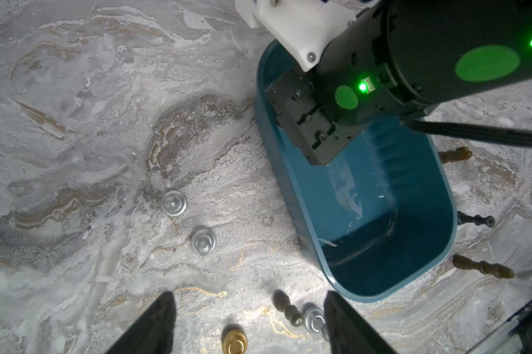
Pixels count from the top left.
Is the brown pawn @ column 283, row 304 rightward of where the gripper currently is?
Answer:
Yes
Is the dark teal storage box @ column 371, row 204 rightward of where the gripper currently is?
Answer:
Yes
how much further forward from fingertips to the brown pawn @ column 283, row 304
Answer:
3.1 inches
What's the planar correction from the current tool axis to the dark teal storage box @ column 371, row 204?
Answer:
5.9 inches to the right, 2.3 inches down
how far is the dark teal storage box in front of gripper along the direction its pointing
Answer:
6.6 inches
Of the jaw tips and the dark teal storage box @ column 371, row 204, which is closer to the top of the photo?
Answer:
The dark teal storage box @ column 371, row 204
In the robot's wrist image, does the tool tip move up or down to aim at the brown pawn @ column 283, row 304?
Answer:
Down
